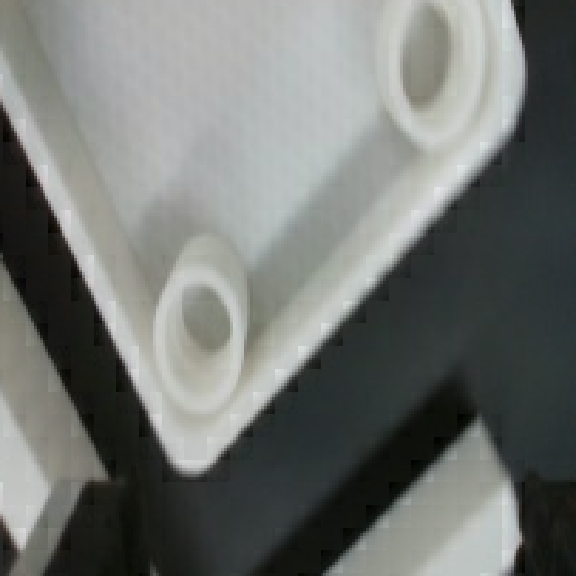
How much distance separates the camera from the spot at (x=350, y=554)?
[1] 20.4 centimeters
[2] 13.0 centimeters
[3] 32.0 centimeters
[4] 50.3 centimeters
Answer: [1]
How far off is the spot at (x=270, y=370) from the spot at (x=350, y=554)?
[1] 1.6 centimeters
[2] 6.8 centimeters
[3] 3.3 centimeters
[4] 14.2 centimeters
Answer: [2]
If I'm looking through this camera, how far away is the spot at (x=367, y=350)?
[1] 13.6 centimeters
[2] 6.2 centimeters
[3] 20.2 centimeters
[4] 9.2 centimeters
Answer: [3]
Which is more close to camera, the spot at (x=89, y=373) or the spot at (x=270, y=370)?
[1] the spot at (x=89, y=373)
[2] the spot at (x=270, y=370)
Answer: [2]
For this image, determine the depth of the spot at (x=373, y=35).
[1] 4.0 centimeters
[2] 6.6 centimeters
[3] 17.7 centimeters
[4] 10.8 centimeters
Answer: [3]
